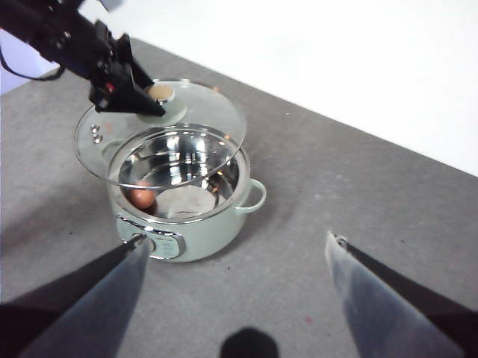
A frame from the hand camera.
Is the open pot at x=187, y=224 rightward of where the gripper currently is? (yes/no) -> No.
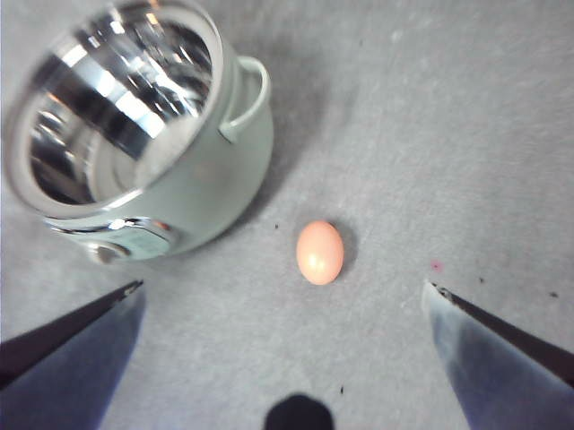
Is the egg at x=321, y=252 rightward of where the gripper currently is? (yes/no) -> Yes.
